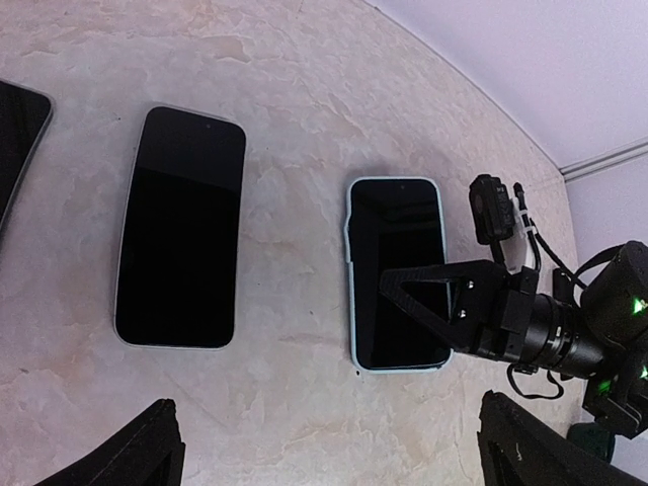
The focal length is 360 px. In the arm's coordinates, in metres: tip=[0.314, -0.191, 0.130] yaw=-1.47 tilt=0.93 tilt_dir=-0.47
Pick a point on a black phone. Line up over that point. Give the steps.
Black phone: at (25, 110)
Spot straight below the gripper: (205, 381)
Offset right in the image ≈ -0.134 m
Offset up in the image ≈ 0.142 m
Image right, in the arm's axes = (cos(yaw), sin(yaw)) = (cos(-1.47), sin(-1.47)) = (0.101, -0.995)
Image up, in the arm's axes = (-sin(yaw), cos(yaw)) = (0.995, 0.101)
Move = offset right * image right + offset up * image up = -0.134 * (0.101, -0.995) + 0.142 * (0.995, 0.101) = (0.128, 0.148) m
New position = tip + move = (0.314, -0.191) + (0.128, 0.148) = (0.442, -0.043) m
Length of the move = sqrt(0.128^2 + 0.148^2) = 0.196 m
Lined up before moving (within 0.02 m)? 0.196 >= 0.02, so no
